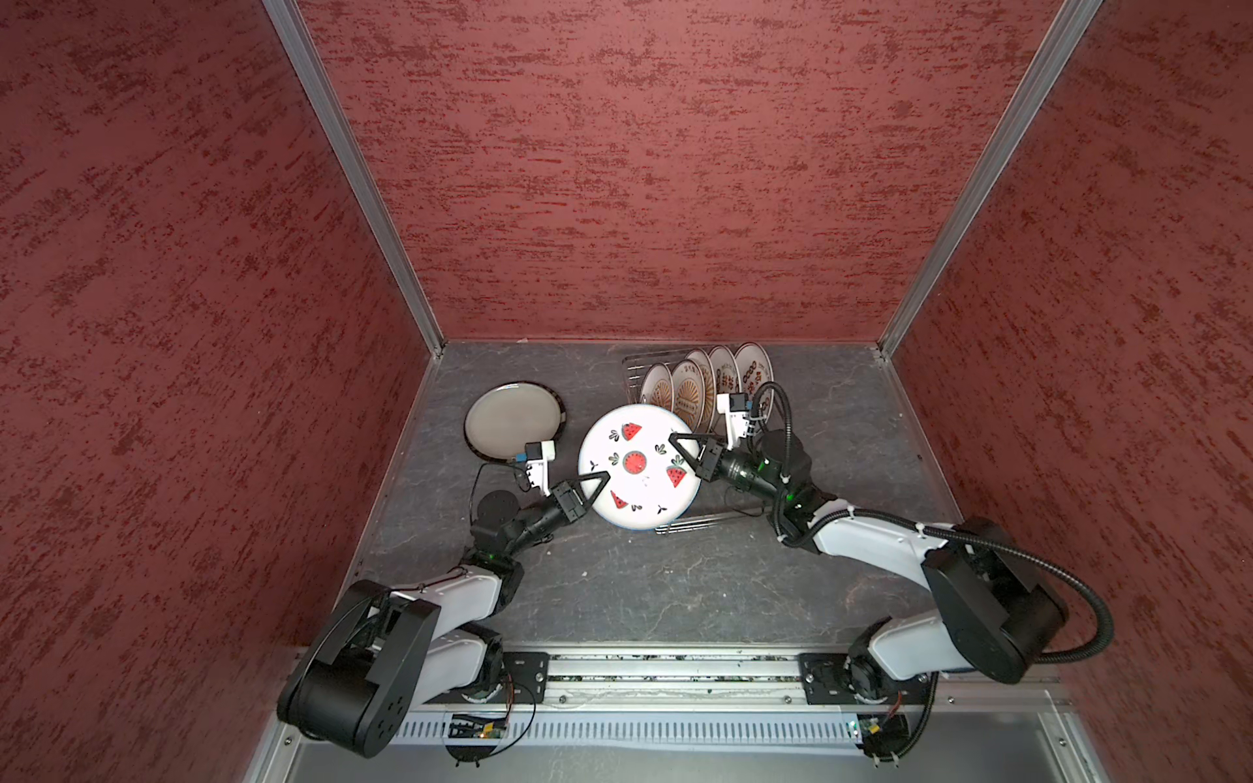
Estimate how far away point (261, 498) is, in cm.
69.1
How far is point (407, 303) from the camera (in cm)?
114.9
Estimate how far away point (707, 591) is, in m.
0.845
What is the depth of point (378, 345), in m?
1.020
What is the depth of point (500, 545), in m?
0.656
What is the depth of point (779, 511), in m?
0.667
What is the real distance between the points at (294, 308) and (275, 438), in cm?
21.1
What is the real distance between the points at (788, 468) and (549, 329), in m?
0.814
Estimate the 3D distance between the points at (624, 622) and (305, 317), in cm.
74.5
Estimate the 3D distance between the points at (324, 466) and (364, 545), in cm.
20.7
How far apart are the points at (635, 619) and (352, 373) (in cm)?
70.6
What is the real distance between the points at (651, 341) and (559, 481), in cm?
62.2
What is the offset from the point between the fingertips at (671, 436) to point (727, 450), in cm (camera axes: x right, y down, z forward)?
8.6, 1.7, -6.0
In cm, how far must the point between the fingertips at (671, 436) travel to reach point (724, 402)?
11.2
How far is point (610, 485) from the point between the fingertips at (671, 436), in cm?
13.2
